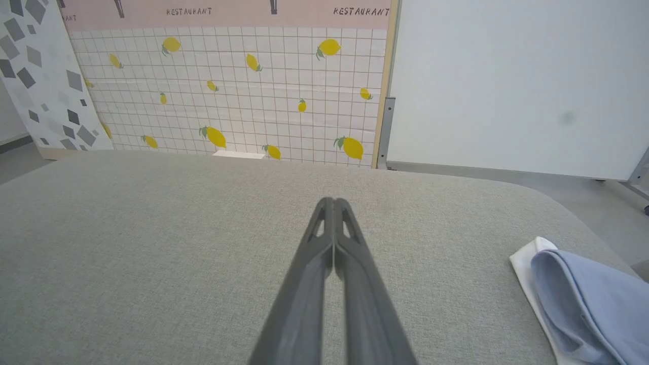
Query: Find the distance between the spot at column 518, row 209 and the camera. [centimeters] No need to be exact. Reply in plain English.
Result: The range from the camera to the spot at column 518, row 209 is 40 centimeters.
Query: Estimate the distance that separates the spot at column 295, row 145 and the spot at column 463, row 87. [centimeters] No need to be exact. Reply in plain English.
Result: The distance separating the spot at column 295, row 145 and the spot at column 463, row 87 is roughly 71 centimeters.
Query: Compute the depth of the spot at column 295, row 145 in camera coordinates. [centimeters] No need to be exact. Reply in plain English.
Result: Seen from the camera, the spot at column 295, row 145 lies at a depth of 105 centimeters.
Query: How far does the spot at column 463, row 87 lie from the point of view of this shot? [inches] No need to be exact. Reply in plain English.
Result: The spot at column 463, row 87 lies at roughly 39 inches from the camera.
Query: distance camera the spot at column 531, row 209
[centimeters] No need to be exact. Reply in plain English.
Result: The spot at column 531, row 209 appears at a camera distance of 41 centimeters.
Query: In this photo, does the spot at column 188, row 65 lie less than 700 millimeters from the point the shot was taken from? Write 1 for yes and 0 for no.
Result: 0
